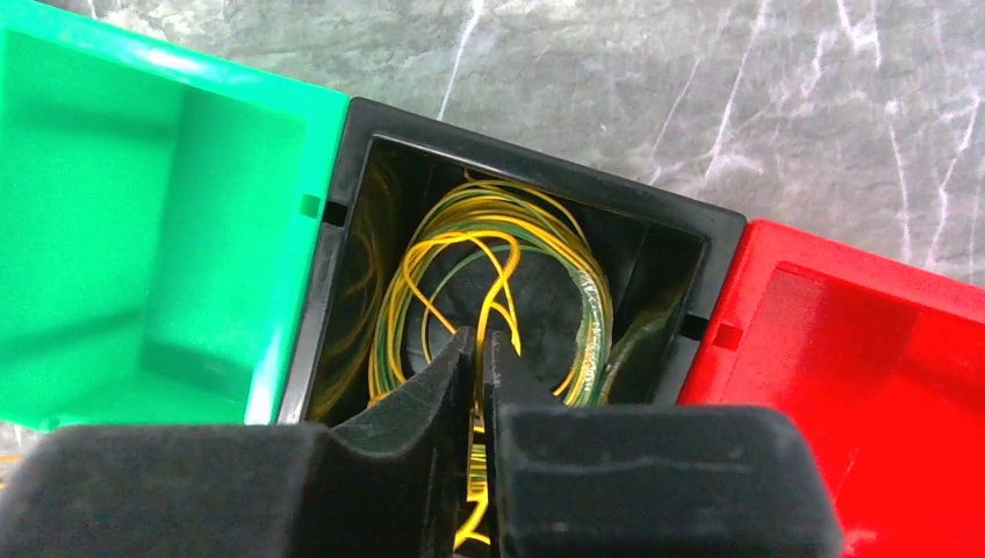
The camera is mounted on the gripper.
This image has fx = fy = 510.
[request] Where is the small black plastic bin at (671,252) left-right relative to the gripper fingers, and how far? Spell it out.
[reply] Right by six centimetres.
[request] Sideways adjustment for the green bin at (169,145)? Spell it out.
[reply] Left by fifteen centimetres.
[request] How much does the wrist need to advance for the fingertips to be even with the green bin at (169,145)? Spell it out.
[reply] Eleven centimetres.
